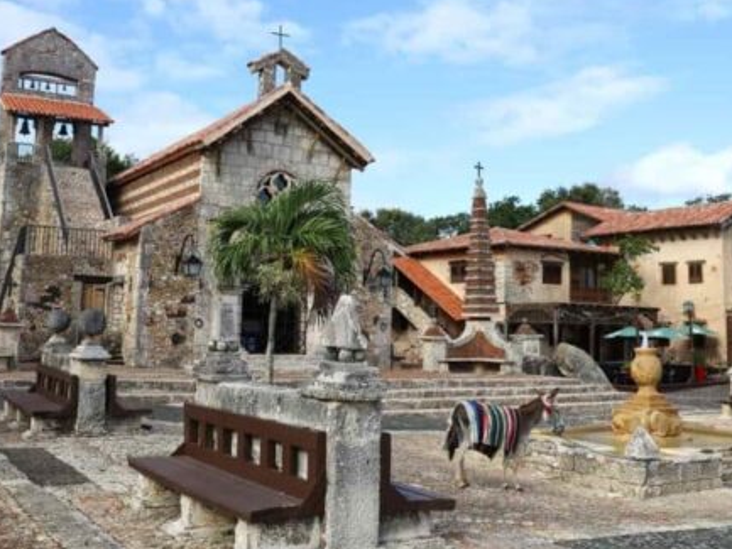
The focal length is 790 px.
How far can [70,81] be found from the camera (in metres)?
29.5

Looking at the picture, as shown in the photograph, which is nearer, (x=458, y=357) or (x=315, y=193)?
(x=315, y=193)

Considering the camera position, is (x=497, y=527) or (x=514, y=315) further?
(x=514, y=315)

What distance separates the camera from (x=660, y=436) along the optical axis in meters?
11.0

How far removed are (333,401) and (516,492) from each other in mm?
4177

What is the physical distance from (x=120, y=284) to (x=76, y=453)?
14.2 meters

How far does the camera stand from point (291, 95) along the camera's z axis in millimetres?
23596

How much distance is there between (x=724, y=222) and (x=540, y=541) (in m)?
30.9

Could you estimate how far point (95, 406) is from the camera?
1111cm

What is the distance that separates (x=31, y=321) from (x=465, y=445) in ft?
59.8

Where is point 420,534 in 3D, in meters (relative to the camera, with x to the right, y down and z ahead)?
(0.38, 1.83, 5.61)

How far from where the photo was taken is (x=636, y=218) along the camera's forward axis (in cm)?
3706

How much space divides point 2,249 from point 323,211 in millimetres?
15439

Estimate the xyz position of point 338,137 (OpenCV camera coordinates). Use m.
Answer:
(-0.84, -4.25, 24.49)

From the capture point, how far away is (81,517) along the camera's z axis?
21.0 ft

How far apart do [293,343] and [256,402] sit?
18.3 meters

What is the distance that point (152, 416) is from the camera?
13.7m

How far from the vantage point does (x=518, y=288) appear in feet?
109

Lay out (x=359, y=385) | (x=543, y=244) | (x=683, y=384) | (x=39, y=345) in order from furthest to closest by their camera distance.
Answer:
(x=543, y=244) → (x=683, y=384) → (x=39, y=345) → (x=359, y=385)

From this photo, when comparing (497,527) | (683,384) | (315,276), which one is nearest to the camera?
(497,527)

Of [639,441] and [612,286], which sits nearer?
[639,441]

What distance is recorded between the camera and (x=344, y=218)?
46.9 ft

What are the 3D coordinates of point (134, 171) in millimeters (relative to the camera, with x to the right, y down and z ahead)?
(-7931, -3536, 27153)
